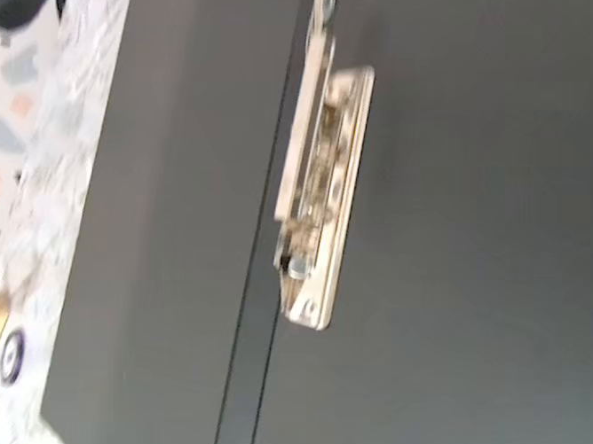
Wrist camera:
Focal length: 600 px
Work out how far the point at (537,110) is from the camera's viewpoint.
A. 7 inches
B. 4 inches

A

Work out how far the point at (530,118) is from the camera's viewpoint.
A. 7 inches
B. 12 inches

A

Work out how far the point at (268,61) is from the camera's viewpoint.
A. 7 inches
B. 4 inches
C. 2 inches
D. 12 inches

D

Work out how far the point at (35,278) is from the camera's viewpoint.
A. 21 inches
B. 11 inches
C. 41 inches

A

